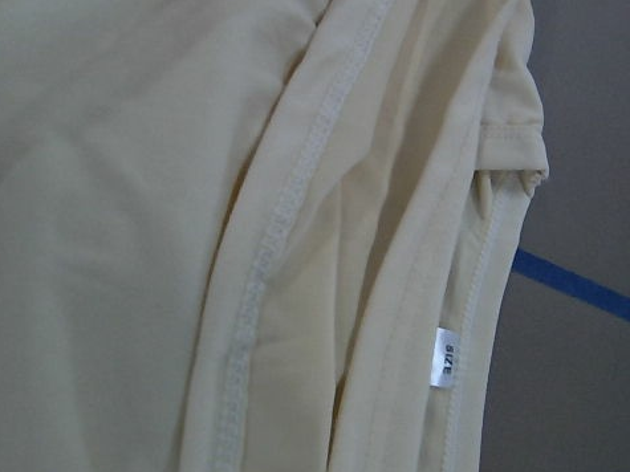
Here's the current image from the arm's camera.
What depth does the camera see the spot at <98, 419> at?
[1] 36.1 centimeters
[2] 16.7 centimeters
[2] 16.7 centimeters
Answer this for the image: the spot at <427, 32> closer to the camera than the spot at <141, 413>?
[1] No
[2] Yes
[1] No
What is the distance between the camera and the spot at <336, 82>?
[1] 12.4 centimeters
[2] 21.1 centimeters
[2] 21.1 centimeters
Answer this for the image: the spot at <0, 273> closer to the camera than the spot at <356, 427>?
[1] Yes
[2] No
[1] Yes
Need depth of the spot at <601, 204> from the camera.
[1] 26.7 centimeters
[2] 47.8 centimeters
[1] 26.7 centimeters
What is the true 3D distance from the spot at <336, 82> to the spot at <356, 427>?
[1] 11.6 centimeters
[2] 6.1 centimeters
[1] 11.6 centimeters
